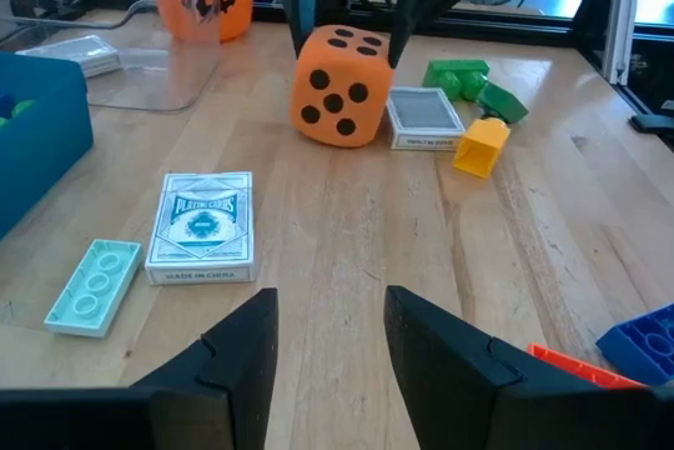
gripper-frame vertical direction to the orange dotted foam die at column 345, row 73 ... Up.
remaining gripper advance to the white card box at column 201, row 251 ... 13.4 centimeters.
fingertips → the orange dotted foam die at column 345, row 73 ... 25.6 centimeters.
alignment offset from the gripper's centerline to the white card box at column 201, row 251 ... 6.6 centimeters to the left / 4.3 centimeters down.
